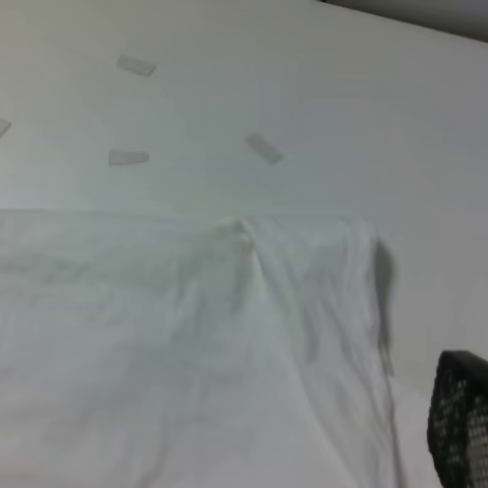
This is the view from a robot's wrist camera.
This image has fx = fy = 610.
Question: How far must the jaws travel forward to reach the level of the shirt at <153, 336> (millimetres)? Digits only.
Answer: 254

